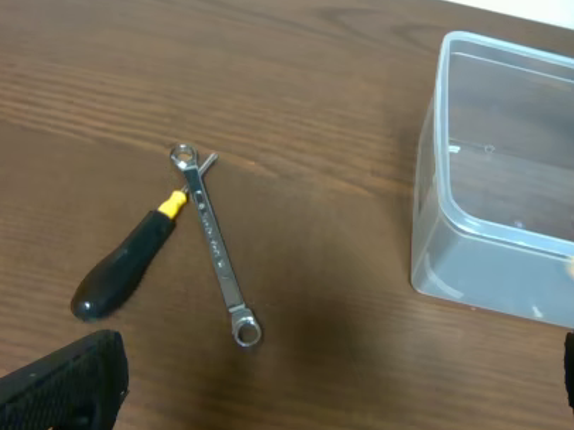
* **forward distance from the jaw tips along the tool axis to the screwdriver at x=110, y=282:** 14.3 centimetres
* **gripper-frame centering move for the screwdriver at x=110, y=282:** left by 13.8 centimetres; down by 9.7 centimetres
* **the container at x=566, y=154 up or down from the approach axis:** down
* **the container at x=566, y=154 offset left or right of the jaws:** right by 19.4 centimetres
